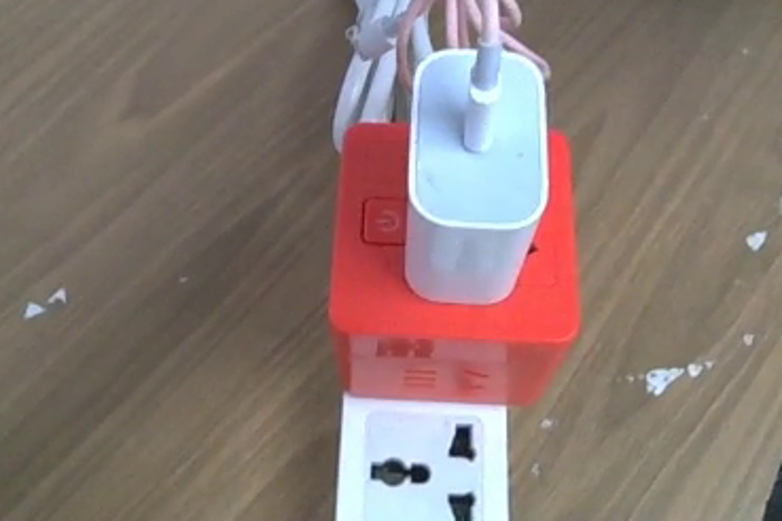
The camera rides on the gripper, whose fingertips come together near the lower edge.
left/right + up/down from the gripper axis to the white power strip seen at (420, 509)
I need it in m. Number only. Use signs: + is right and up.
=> 0.016, -0.104
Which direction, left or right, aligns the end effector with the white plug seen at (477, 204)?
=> right
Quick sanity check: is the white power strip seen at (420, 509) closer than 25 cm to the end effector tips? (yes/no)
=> Yes
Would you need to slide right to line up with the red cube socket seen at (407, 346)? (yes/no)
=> Yes
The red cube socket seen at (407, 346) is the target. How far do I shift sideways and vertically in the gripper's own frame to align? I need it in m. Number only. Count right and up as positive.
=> 0.011, -0.043
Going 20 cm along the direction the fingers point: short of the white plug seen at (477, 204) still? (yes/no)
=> No
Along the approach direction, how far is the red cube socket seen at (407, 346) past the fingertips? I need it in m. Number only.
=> 0.095
